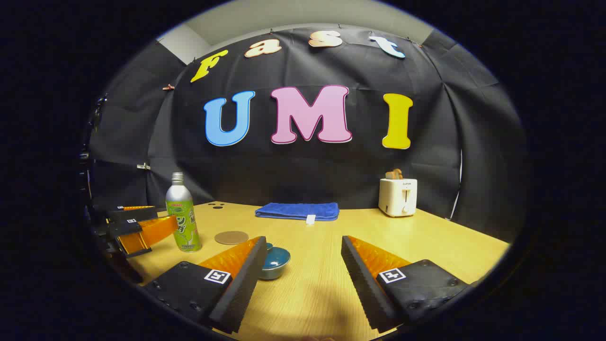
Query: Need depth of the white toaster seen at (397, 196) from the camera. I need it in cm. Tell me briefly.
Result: I'd estimate 50 cm.
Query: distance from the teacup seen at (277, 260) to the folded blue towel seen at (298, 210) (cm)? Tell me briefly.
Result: approx 48 cm
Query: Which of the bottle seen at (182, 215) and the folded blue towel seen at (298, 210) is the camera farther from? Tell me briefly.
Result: The folded blue towel, by depth.
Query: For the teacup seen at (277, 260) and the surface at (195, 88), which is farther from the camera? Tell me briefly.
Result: The surface at (195, 88) lies farther out.
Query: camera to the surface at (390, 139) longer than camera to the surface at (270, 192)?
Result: no
